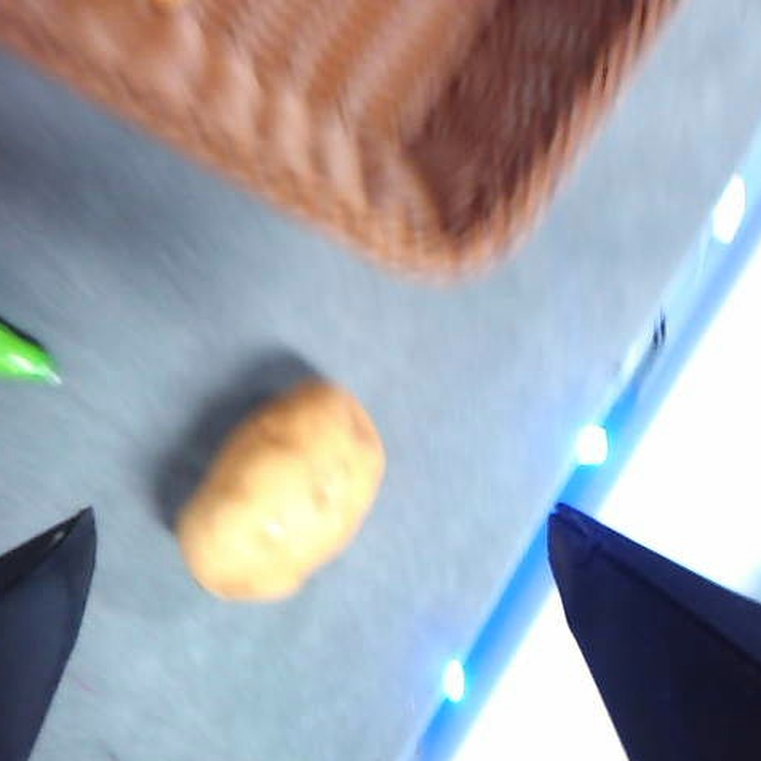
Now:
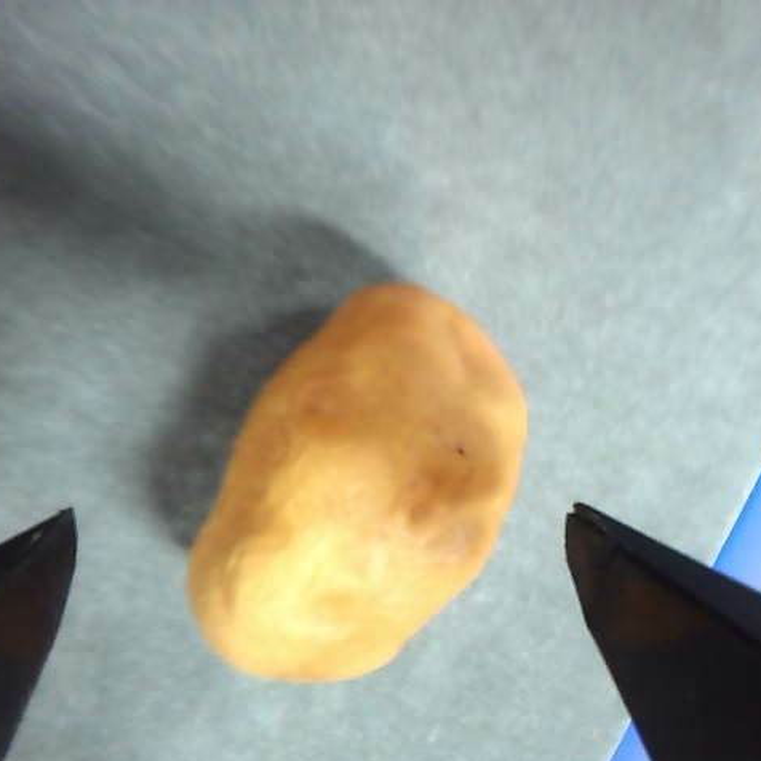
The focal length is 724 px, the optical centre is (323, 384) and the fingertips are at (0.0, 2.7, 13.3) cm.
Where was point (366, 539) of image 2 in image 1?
[290, 510]
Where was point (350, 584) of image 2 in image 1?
[279, 533]
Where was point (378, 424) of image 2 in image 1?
[305, 450]
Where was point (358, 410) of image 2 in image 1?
[296, 441]
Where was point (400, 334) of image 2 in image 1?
[323, 408]
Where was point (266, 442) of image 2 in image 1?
[244, 451]
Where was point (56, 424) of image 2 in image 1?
[110, 435]
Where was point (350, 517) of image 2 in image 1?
[284, 497]
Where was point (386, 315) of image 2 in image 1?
[316, 398]
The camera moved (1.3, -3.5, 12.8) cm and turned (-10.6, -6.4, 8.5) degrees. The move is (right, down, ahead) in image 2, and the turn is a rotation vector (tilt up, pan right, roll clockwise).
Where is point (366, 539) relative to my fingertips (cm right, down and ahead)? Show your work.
Match in image 1: (290, 510)
Lens distortion: small
Corrected for the turn = (290, 510) rotated by (10.6, 6.4, -8.5) degrees = (380, 373)
Shift in y = 373 - 539 = -166 px
Pixels from centre = 373 - 384 = -11 px
Depth = (focal length * move down - pixels from centre * move ahead) / shift = (724 * (-3.5) - (-11) * 12.8) / (-166) = (-2534 - (-140.8)) / (-166) = -2393.2 / (-166) = 14.4 cm
Right of the camera = (x - centre x) * depth / focal length = (366 - 323) * 14.4 / 724 = 0.9 cm
Down from the camera = (y - centre y) * depth / focal length = (539 - 384) * 14.4 / 724 = 3.1 cm
From the fingertips = (right, down, depth) - fingertips = (0.9, 3.1, 14.4) - (0.0, 2.7, 13.3) = (0.9, 0.4, 1.1) cm
Would the fingertips close on that exact spot? maybe
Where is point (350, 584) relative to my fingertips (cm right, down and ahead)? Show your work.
Match in image 1: (279, 533)
Lens distortion: small
Corrected for the turn = (279, 533) rotated by (10.6, 6.4, -8.5) degrees = (372, 396)
Shift in y = 396 - 584 = -188 px
Pixels from centre = 396 - 384 = 12 px
Depth = (focal length * move down - pixels from centre * move ahead) / shift = (724 * (-3.5) - 12 * 12.8) / (-188) = (-2534 - 153.6) / (-188) = -2687.6 / (-188) = 14.3 cm
Right of the camera = (x - centre x) * depth / focal length = (350 - 323) * 14.3 / 724 = 0.5 cm
Down from the camera = (y - centre y) * depth / focal length = (584 - 384) * 14.3 / 724 = 4.0 cm
From the fingertips = (right, down, depth) - fingertips = (0.5, 4.0, 14.3) - (0.0, 2.7, 13.3) = (0.5, 1.3, 1.0) cm
Would the fingertips close on that exact spot? maybe
